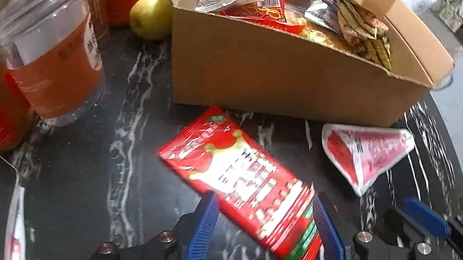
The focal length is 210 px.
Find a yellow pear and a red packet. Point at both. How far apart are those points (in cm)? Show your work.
Yellow pear: pixel (151, 12), depth ≈ 15.4 cm
Red packet: pixel (213, 154), depth ≈ 14.7 cm
Gap in the image plane ≈ 14.8 cm
Depth gap = 15.4 - 14.7 = 0.7 cm
Distance = sqrt(gap in the image plane^2 + depth gap^2) = sqrt(14.8^2 + 0.7^2) = 14.8 cm
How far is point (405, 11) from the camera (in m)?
0.19
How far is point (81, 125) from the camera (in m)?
0.13
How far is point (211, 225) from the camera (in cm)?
10.1
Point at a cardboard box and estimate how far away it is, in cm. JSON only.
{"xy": [226, 62], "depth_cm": 12.9}
